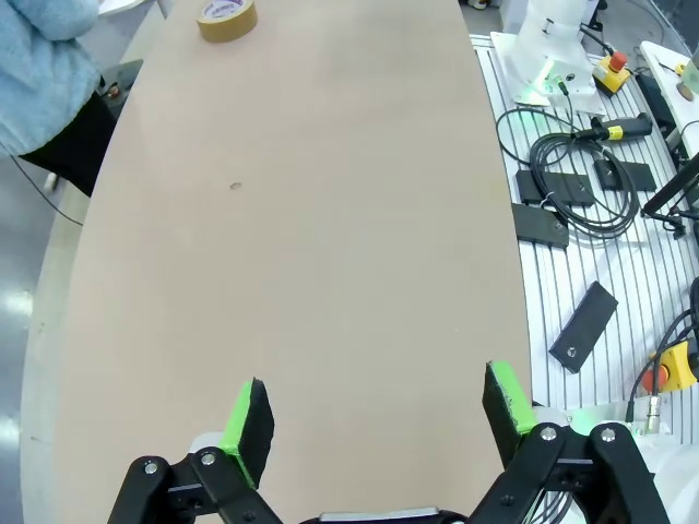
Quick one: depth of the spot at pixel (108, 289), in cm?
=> 45.6 cm.
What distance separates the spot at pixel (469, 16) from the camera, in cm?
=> 198.5 cm.
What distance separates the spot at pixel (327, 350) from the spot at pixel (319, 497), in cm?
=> 16.1 cm.
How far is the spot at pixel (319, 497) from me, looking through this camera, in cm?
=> 36.8 cm.
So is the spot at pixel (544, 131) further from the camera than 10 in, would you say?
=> Yes.
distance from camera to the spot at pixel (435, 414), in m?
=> 0.395 m.
